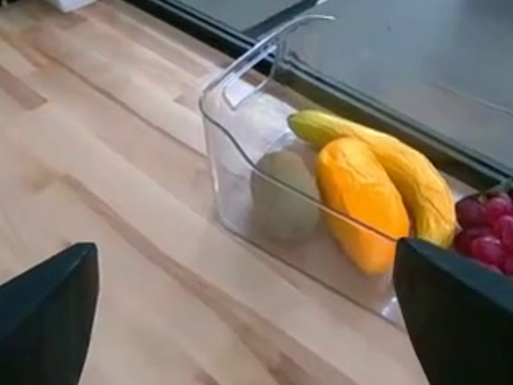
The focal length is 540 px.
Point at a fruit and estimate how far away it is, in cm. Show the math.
Pixel: (362, 196)
Opposite edges: (329, 225), (393, 184)
Size in the image = √((393 − 329)² + (225 − 184)²) = 76 px
Real size ≈ 5.5 cm
Depth = focal length × real size ÷ size in the image = 540 × 5.5 ÷ 76 = 39.1 cm
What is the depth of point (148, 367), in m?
0.33
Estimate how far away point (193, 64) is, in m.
0.57
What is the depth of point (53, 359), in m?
0.08
